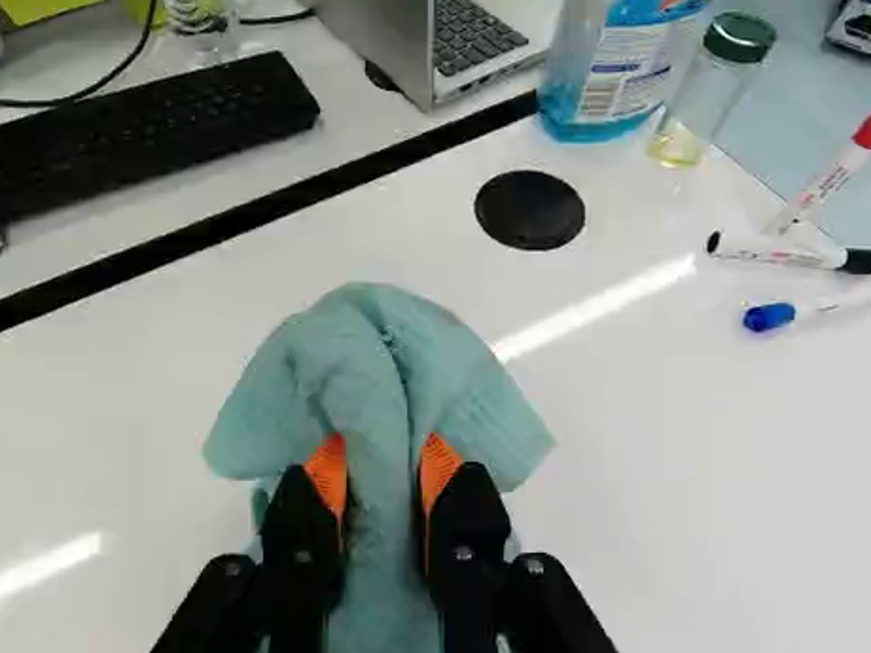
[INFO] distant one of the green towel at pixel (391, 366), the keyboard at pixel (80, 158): The keyboard
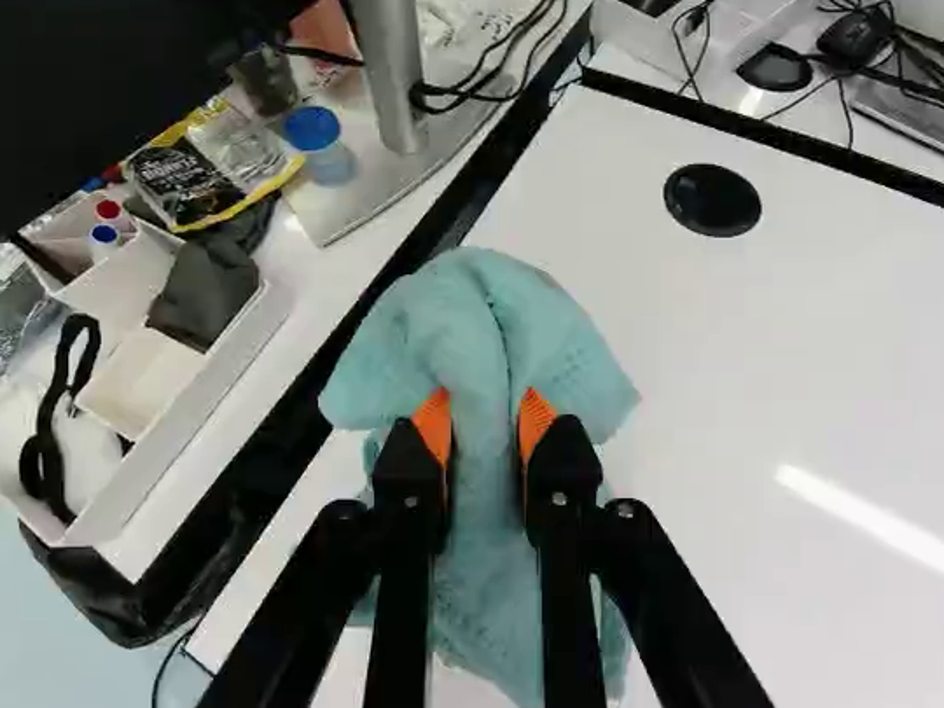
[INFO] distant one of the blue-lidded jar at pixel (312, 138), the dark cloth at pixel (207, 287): The blue-lidded jar
